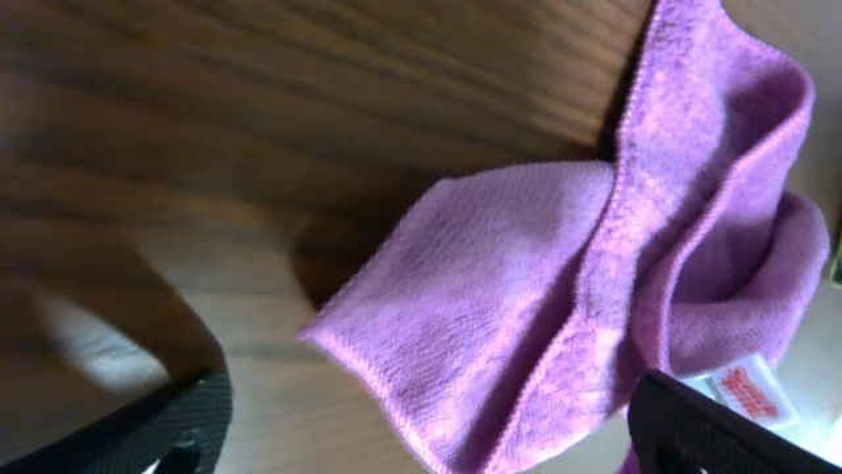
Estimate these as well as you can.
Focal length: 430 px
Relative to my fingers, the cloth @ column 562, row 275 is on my right.
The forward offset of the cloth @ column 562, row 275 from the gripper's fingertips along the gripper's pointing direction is 45 millimeters.
